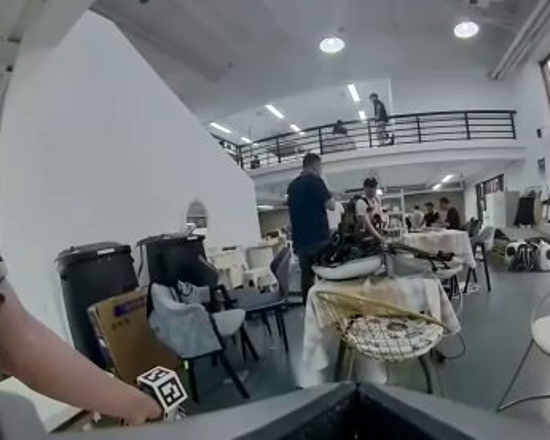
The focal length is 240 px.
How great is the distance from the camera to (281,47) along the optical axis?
5754 millimetres

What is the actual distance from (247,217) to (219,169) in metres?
1.070

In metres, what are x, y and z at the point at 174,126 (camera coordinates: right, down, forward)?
(-1.420, -1.286, 3.439)

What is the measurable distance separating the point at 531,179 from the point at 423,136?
2893 millimetres

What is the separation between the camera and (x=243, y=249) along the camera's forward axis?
3.914m

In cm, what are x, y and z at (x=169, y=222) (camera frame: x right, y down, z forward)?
(-132.7, 0.5, 315.4)

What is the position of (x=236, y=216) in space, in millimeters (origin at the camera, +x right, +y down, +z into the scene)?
(-685, -76, 4529)

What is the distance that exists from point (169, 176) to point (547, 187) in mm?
6761

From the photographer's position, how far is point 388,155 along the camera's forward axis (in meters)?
5.378

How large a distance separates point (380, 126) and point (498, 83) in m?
3.385

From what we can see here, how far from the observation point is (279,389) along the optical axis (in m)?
1.283

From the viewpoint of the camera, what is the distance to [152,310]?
144.2cm

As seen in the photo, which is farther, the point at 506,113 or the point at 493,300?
the point at 506,113

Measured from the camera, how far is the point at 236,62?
6.332m

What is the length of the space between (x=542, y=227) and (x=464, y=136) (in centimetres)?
293.2

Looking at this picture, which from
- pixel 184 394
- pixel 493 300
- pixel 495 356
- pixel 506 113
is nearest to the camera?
pixel 184 394

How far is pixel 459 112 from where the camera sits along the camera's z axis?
180.59 inches

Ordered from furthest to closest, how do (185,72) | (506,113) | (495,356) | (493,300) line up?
(185,72)
(506,113)
(493,300)
(495,356)

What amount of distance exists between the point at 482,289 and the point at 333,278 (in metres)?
2.347

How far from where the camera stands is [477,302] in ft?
5.811

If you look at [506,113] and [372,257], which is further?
[506,113]

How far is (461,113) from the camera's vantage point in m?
4.594

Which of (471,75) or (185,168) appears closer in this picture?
(185,168)
